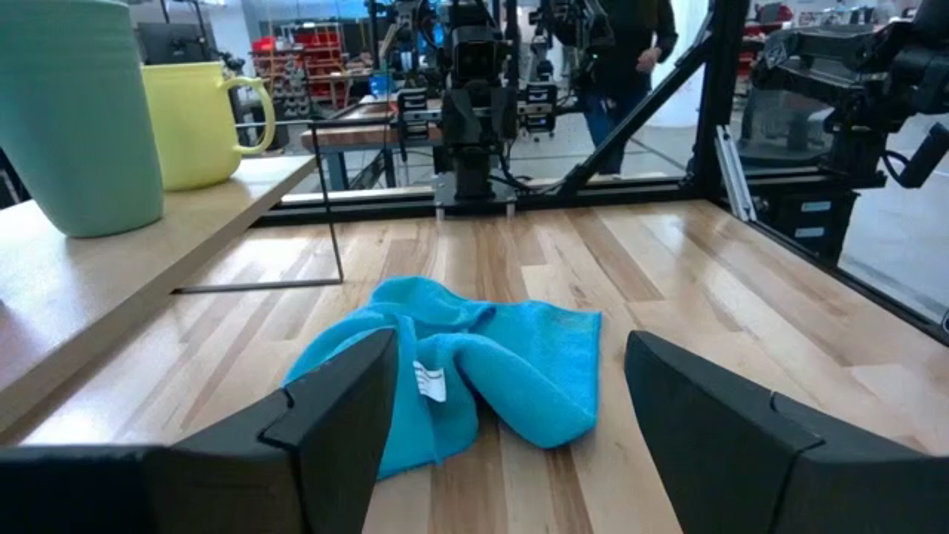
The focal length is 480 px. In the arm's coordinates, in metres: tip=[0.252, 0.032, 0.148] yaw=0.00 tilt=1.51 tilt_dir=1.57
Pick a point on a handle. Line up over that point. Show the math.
Handle: at (264, 103)
Going straight down, the gripper lands: below the image
Offset right in the image ≈ -0.179 m
Offset up in the image ≈ 0.311 m
Image right, in the arm's axes = (cos(yaw), sin(yaw)) = (cos(0.00), sin(0.00)) = (1.000, 0.000)
Image up, in the arm's axes = (-sin(yaw), cos(yaw)) = (0.000, 1.000)
Move = offset right × image right + offset up × image up = -0.179 × (1.000, 0.000) + 0.311 × (0.000, 1.000) = (-0.179, 0.311) m
New position = tip + move = (0.252, 0.032) + (-0.179, 0.311) = (0.073, 0.343) m
Length of the move = √((-0.179)² + 0.311²) = 0.359 m
Lined up to begin with (within 0.02 m)? 0.359 ≥ 0.02, so no
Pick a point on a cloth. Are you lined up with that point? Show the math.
Cloth: at (493, 356)
Going straight down, the gripper lands: below the image
Offset right in the image ≈ -0.007 m
Offset up in the image ≈ 0.166 m
Image right, in the arm's axes = (cos(yaw), sin(yaw)) = (cos(0.00), sin(0.00)) = (1.000, 0.000)
Image up, in the arm's axes = (-sin(yaw), cos(yaw)) = (0.000, 1.000)
Move = offset right × image right + offset up × image up = -0.007 × (1.000, 0.000) + 0.166 × (0.000, 1.000) = (-0.007, 0.166) m
New position = tip + move = (0.252, 0.032) + (-0.007, 0.166) = (0.245, 0.198) m
Length of the move = √((-0.007)² + 0.166²) = 0.166 m
Lined up (within 0.02 m)? 0.166 ≥ 0.02, so no
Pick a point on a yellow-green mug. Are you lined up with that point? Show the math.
Yellow-green mug: at (186, 88)
Going straight down, the gripper lands: below the image
Offset right in the image ≈ -0.220 m
Offset up in the image ≈ 0.279 m
Image right, in the arm's axes = (cos(yaw), sin(yaw)) = (cos(0.00), sin(0.00)) = (1.000, 0.000)
Image up, in the arm's axes = (-sin(yaw), cos(yaw)) = (0.000, 1.000)
Move = offset right × image right + offset up × image up = -0.220 × (1.000, 0.000) + 0.279 × (0.000, 1.000) = (-0.220, 0.279) m
New position = tip + move = (0.252, 0.032) + (-0.220, 0.279) = (0.032, 0.311) m
Length of the move = √((-0.220)² + 0.279²) = 0.355 m
Lined up (within 0.02 m)? 0.355 ≥ 0.02, so no
